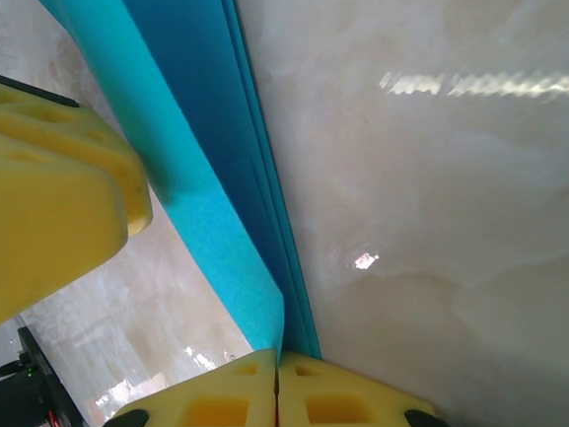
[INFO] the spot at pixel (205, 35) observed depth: 7.1 cm
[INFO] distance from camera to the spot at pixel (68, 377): 32.9 cm
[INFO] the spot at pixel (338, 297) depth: 7.4 cm
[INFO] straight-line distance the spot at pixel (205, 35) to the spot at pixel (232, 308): 6.1 cm
